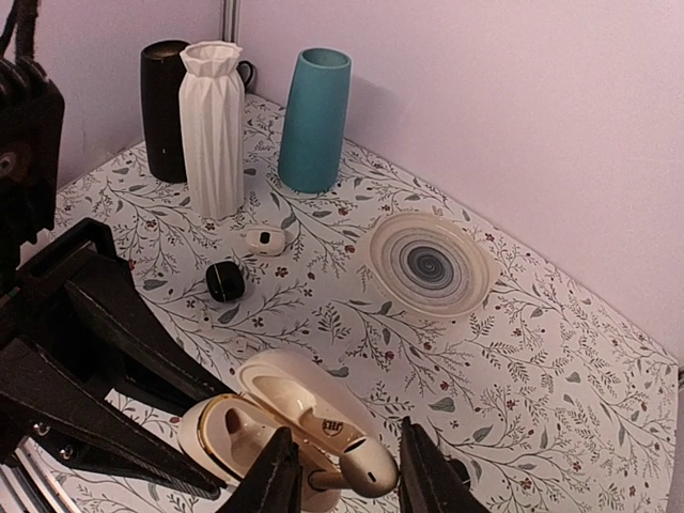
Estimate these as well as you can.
- The spot at pixel x=97, y=304 to the round black case at x=224, y=280, how far? No need to be exact.
- 32 cm
- Tell me: the teal vase at x=313, y=120 or the white vase at x=212, y=128, which is nearer the camera?
- the white vase
- distance camera the open case at x=241, y=428
No need to be exact.
- 9 cm
- Does the round black case at x=224, y=280 sit beyond the 50 cm mark from the camera? True or false?
- false
- Is the ribbed plate at x=431, y=264 nearer the camera than the spot at pixel x=560, y=476, or is it the reverse?
- the spot at pixel x=560, y=476
- Please report the distance between the lens and the black cylinder at x=166, y=107. No need to be exact.
- 43 cm
- Which sits in front relative to the camera, the white earbud case at x=264, y=239 or the spot at pixel x=97, y=304?
- the spot at pixel x=97, y=304
- Depth order question: does the spot at pixel x=206, y=417 come after the spot at pixel x=292, y=260 going away from the camera? True or false?
- false
